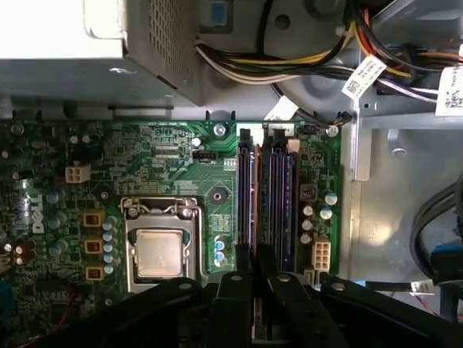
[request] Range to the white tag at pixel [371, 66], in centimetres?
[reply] 17.2 cm
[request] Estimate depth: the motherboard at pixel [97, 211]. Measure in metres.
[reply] 0.206 m
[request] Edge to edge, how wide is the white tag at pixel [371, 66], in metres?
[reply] 0.012 m
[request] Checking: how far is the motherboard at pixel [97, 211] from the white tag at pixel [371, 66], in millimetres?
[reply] 188 mm
